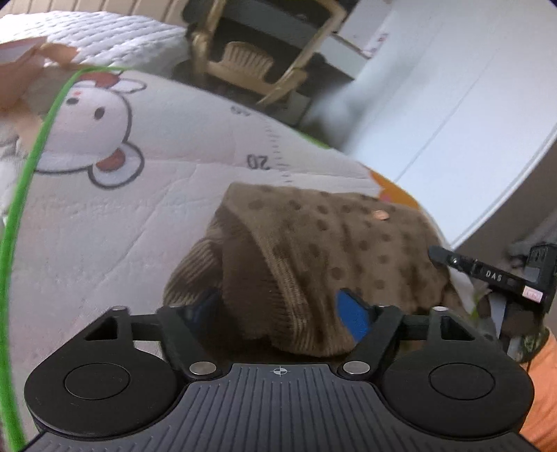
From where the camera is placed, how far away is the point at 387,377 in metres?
0.05

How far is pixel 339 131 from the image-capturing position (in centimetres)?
141.0

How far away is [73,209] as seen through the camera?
0.16 metres

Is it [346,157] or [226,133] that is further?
[346,157]

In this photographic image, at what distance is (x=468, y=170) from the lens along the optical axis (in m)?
0.68

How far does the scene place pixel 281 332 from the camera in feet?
0.47

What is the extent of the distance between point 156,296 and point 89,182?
0.12 m

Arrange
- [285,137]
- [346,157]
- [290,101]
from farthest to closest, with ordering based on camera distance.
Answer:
[290,101] > [346,157] > [285,137]

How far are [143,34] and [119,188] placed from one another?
0.76 m

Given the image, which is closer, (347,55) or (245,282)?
(245,282)

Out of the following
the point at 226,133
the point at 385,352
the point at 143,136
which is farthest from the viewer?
the point at 226,133

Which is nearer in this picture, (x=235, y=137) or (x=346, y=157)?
(x=235, y=137)

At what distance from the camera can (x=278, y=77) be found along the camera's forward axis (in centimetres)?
95.3

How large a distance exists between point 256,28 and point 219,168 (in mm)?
885

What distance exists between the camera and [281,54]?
2.902 feet

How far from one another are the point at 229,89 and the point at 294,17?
1.316ft

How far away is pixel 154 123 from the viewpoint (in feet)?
0.87

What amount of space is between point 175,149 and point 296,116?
178.4cm

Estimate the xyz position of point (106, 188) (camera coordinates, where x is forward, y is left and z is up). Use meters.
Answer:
(0.192, 0.151, 0.038)

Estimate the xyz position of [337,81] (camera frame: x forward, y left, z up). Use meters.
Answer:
(1.514, -0.396, 1.009)

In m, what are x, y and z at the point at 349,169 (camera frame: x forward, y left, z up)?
(0.434, -0.124, 0.109)

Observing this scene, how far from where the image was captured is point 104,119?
0.23 metres

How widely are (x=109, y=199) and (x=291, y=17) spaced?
991 mm
